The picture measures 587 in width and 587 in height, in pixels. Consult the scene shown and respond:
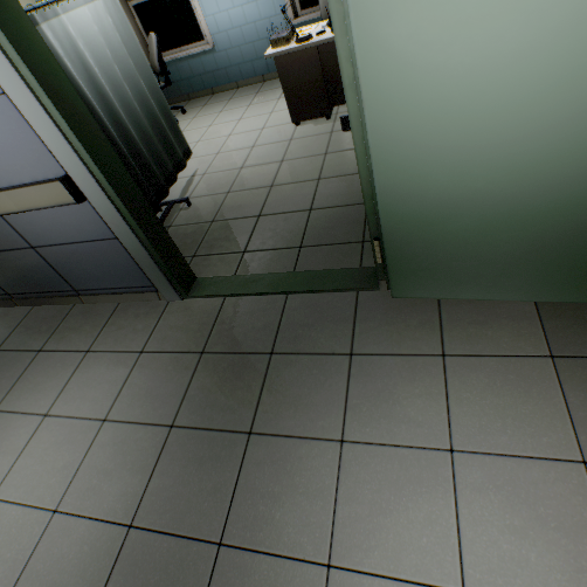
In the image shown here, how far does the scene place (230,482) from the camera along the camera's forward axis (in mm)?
1890

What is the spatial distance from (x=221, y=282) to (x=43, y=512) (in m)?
1.72

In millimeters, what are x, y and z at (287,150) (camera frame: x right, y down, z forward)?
(-71, -1662, 4263)

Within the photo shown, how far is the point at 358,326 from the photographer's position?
230 cm

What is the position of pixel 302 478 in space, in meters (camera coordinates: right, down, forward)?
(0.04, 0.87, 1.81)

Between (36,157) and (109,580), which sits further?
(36,157)

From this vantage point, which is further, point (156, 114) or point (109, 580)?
point (156, 114)

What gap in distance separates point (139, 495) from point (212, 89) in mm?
6650

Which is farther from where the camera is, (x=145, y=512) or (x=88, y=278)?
(x=88, y=278)

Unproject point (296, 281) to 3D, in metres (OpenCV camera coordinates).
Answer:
(0.02, -0.09, 2.69)

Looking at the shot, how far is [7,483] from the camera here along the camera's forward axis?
7.40ft

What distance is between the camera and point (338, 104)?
4.37 meters

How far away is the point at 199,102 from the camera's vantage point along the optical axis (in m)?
6.57

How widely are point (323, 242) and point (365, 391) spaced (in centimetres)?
132

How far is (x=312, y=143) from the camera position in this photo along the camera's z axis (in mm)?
4204

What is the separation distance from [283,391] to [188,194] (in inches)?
113

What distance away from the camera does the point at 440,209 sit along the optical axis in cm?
178

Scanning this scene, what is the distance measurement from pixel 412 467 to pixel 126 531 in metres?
1.41

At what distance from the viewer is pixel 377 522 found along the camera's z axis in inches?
63.2

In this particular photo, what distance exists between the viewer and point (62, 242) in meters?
2.74

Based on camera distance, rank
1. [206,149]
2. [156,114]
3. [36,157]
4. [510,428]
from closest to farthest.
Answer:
1. [510,428]
2. [36,157]
3. [156,114]
4. [206,149]

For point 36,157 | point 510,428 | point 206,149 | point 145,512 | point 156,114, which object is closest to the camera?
point 510,428

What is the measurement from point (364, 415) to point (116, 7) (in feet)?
13.5
